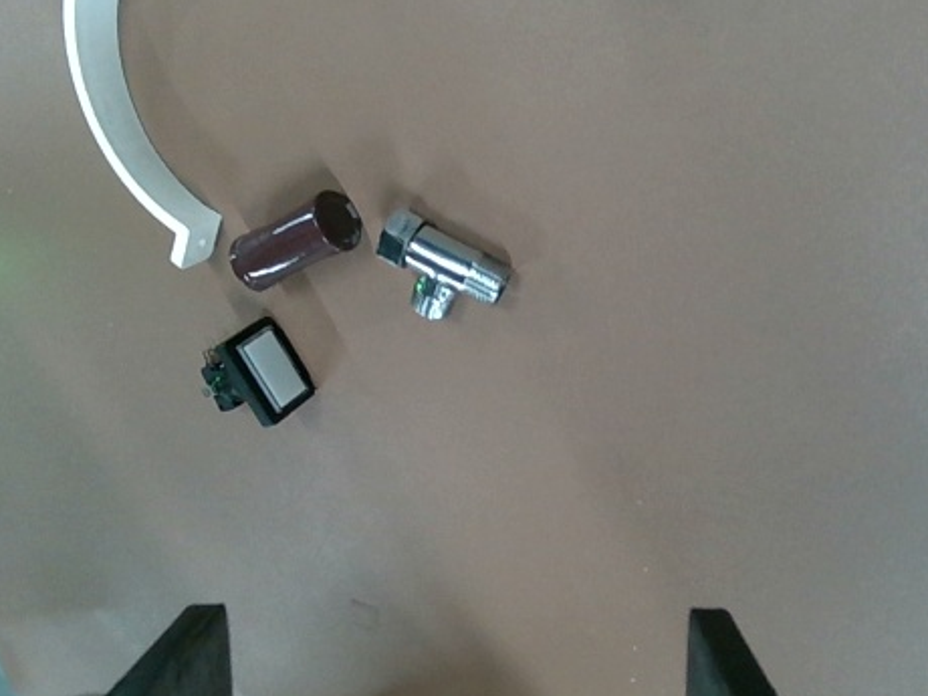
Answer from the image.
Trimming the picture from its left side, which would disappear sooner: the dark cylinder at [293, 243] or the metal fitting? Answer: the dark cylinder
Dragging the dark cylinder at [293, 243] to the right in the image: toward the centre or away from the centre? Answer: toward the centre
